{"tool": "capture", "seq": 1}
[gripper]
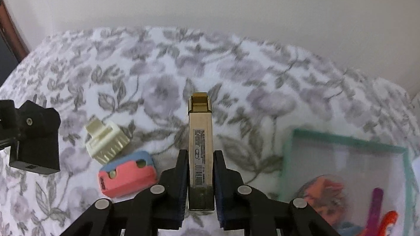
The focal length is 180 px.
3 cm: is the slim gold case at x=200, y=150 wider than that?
no

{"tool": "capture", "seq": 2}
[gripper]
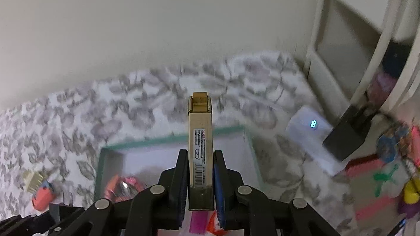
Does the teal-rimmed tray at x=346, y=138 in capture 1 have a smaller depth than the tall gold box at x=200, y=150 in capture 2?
no

